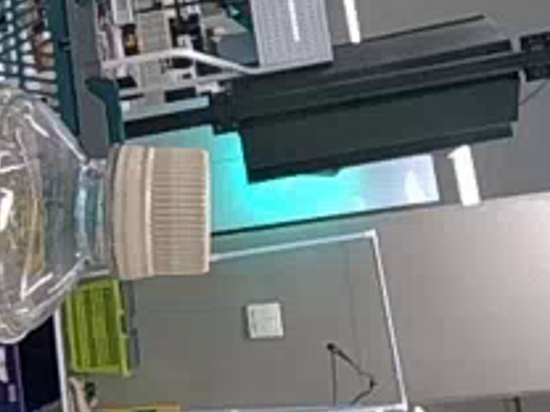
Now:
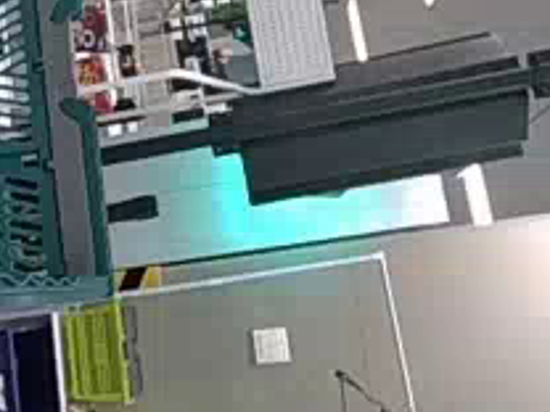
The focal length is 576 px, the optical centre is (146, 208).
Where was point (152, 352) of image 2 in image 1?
[149, 326]
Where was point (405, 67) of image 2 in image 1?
[401, 49]
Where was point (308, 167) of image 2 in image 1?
[305, 146]
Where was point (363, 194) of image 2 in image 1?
[355, 173]
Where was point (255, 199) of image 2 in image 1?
[253, 177]
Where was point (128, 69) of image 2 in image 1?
[130, 48]
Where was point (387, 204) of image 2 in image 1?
[378, 184]
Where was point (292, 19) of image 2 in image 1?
[292, 0]
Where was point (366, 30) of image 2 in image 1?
[359, 9]
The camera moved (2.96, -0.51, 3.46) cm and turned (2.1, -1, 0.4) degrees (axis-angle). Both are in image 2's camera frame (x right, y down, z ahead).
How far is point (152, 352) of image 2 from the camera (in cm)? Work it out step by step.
In image 1: (149, 326)
Lens distortion: small
Without the rotation = (149, 326) rotated by (-2.1, 1, -0.4) degrees = (160, 348)
Disparity in x = 160 - 152 = 8 px, too small to triangulate
Depth by eye ~ 221.1 cm
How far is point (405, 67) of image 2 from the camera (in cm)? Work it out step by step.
In image 1: (401, 49)
Lens distortion: small
Without the rotation = (401, 49) rotated by (-2.1, 1, -0.4) degrees = (410, 69)
Disparity in x = 410 - 405 = 5 px, too small to triangulate
Depth by eye ~ 148.8 cm
